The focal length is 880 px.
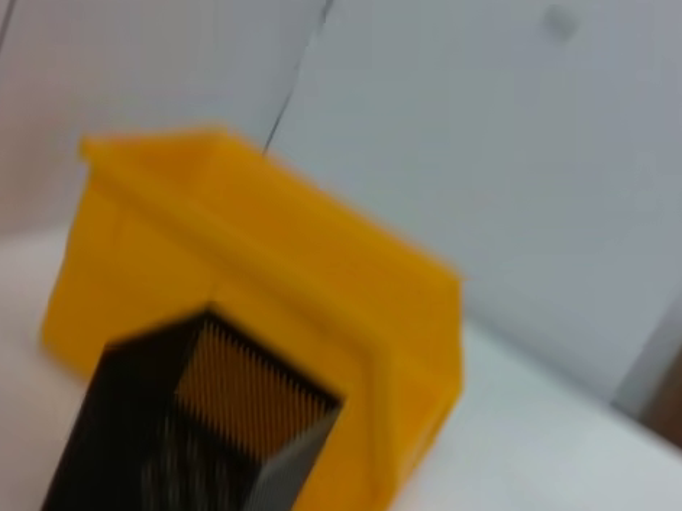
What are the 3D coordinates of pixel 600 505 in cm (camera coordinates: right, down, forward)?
(17.6, 17.0, 61.4)

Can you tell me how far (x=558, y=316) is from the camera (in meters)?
0.817

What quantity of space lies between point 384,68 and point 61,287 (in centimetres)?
44.7

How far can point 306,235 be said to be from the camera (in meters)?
0.538

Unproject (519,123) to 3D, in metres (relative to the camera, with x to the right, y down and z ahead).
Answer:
(0.159, -0.118, 0.793)

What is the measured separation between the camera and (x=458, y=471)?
0.571 meters

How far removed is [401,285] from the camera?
524 millimetres

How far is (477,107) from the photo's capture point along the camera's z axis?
0.802 meters

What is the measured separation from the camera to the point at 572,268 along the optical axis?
804mm

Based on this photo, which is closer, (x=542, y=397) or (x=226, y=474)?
(x=226, y=474)

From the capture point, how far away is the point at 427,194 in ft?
2.738

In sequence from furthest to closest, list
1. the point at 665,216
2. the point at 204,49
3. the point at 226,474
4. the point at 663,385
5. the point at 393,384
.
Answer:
1. the point at 663,385
2. the point at 665,216
3. the point at 204,49
4. the point at 393,384
5. the point at 226,474

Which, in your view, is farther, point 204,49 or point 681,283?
point 681,283

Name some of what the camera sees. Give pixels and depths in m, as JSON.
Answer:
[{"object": "trash can", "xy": [284, 277], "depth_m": 0.413}, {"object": "pen holder", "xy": [174, 465], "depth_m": 0.305}]

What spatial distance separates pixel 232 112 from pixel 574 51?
29.9 centimetres

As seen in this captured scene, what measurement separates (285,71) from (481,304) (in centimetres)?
28.6

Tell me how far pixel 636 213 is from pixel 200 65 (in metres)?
0.395

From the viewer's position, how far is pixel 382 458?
410 millimetres
